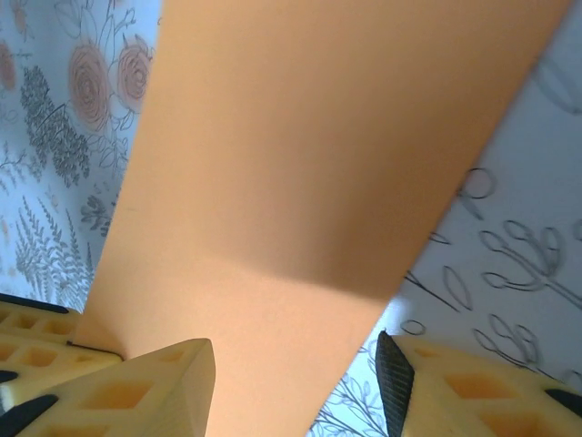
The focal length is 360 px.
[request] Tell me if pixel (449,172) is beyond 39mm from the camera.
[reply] Yes.
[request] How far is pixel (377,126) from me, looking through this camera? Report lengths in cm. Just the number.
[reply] 8.8
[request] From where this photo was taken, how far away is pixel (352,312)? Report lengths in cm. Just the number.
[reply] 10.5
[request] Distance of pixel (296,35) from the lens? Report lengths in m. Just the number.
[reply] 0.091
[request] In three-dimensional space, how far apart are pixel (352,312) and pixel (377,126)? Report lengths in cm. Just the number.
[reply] 5.3
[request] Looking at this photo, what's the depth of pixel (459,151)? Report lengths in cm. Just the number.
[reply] 7.9
